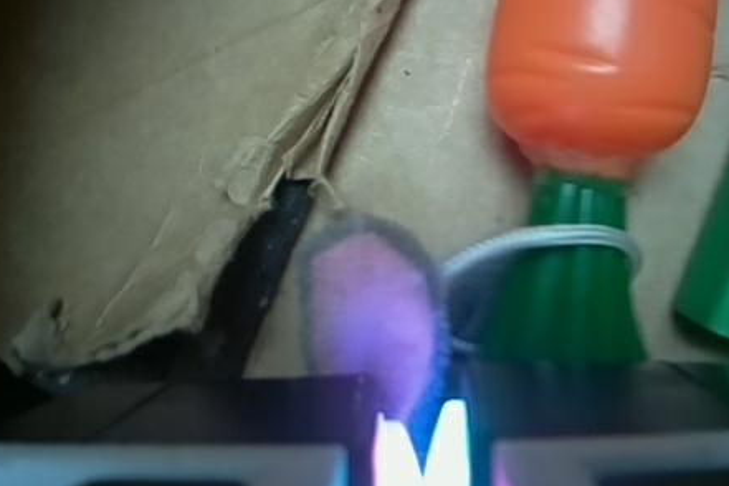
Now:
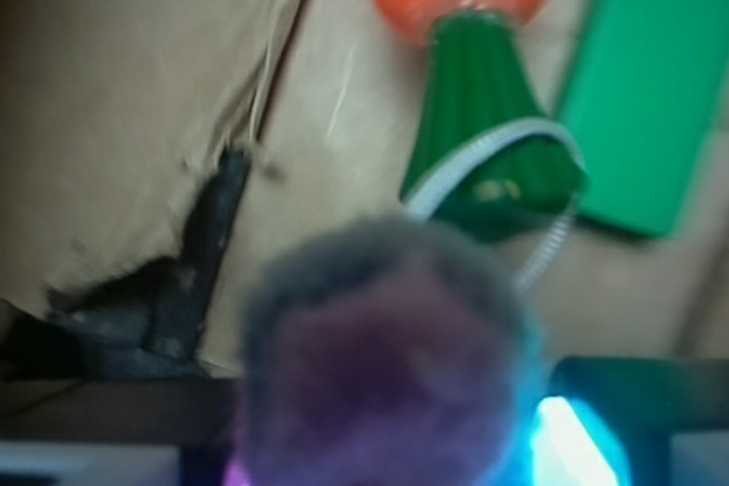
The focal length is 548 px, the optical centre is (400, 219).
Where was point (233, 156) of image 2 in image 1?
[294, 188]
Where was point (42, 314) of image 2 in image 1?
[17, 371]
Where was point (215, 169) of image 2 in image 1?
[267, 205]
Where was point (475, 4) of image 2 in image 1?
moved
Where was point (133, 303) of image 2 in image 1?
[137, 372]
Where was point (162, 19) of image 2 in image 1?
[220, 4]
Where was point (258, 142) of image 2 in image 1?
[327, 178]
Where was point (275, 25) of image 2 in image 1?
[368, 24]
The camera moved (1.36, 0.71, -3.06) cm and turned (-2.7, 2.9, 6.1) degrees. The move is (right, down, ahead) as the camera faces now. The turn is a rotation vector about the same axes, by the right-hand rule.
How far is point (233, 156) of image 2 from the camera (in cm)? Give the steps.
Match in image 1: (294, 188)
Lens distortion: small
With the camera's turn undone = (294, 188) rotated by (2.7, -2.9, -6.1) degrees = (260, 175)
Disparity in x = 260 - 233 = 27 px
Pixels from centre = 260 - 400 = -140 px
Depth = (focal length * move right - pixels from centre * move ahead) / disparity = (548 * 1.36 - (-140) * (-3.06)) / 27 = (745.28 - 428.4) / 27 = 316.88 / 27 = 11.7 cm
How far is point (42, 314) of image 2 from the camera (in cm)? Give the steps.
Match in image 1: (17, 371)
Lens distortion: too large to triangulate
Depth by eye ~ 11.8 cm
